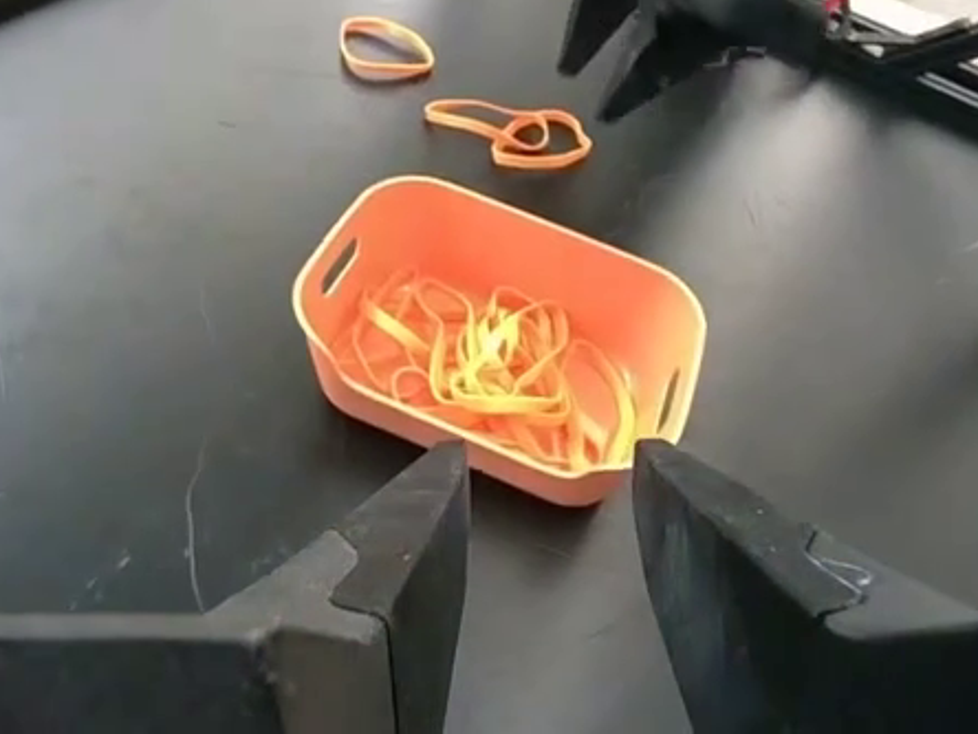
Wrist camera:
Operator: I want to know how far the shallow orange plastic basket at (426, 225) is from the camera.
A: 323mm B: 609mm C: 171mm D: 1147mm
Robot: A
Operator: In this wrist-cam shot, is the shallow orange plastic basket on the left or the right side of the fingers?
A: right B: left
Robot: B
